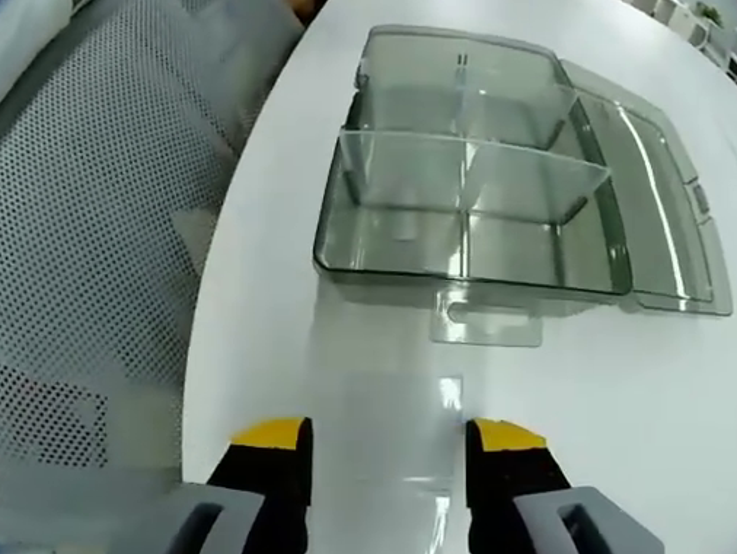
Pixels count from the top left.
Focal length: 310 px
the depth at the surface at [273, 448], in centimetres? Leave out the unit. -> 8.1
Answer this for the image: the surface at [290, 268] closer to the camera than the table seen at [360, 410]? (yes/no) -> No.
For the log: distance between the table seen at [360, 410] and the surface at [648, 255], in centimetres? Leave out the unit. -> 16.0
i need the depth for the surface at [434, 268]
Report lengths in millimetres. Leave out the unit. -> 139
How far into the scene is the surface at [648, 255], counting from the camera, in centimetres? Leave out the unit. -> 10.6
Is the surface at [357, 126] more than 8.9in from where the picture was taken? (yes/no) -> No.
